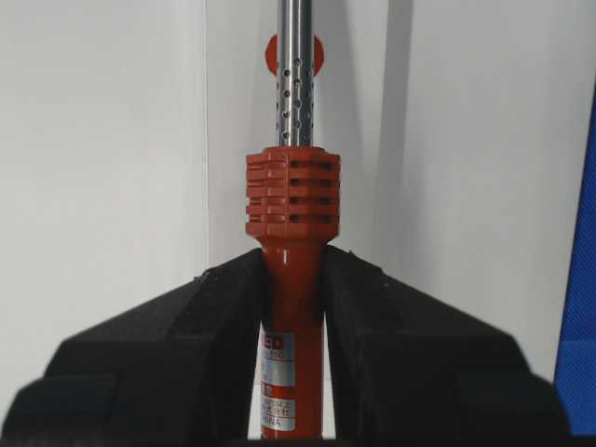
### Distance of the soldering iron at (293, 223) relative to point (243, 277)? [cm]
2.7 centimeters

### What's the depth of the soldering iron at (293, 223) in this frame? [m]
0.146 meters

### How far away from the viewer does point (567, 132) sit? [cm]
22.8 centimeters

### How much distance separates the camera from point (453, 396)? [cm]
7.4 centimeters

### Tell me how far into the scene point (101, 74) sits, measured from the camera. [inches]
8.0 inches

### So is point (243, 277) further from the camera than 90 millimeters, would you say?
Yes

